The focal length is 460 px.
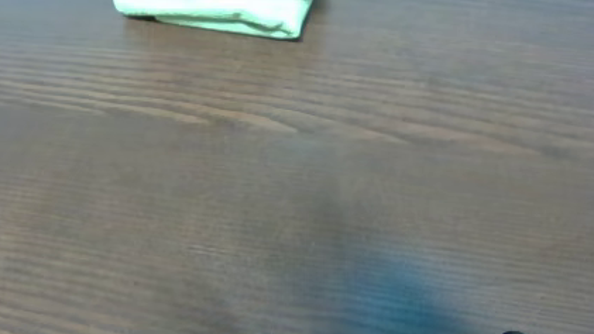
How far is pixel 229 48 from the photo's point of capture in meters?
0.38

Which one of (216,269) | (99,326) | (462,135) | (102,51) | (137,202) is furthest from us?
(102,51)

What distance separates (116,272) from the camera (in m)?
0.23

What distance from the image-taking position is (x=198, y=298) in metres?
0.23

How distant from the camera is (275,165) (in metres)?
0.29

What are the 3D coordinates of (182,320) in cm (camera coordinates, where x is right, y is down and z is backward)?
(-5.6, 7.6, -21.8)

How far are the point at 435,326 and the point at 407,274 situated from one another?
0.03m

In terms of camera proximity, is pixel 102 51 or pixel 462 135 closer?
pixel 462 135

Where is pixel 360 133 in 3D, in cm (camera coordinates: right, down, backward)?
(4.2, -2.2, -31.3)

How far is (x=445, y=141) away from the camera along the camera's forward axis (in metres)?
0.31

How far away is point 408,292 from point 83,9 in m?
0.38

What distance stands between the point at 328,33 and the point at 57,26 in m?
0.24

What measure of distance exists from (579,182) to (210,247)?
226mm

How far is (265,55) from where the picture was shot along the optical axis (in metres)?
0.37

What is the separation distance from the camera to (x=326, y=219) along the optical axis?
263 mm

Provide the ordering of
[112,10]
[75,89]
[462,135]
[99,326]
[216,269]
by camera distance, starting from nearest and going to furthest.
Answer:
[99,326], [216,269], [462,135], [75,89], [112,10]

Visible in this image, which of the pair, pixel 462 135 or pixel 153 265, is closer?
pixel 153 265

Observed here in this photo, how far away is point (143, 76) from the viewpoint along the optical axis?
35.0cm

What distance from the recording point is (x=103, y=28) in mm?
397

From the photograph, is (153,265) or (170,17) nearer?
(153,265)

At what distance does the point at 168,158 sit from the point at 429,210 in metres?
0.16

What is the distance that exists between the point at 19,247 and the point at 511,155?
0.30m

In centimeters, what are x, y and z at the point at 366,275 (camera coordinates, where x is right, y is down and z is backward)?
(3.6, 5.7, -23.9)
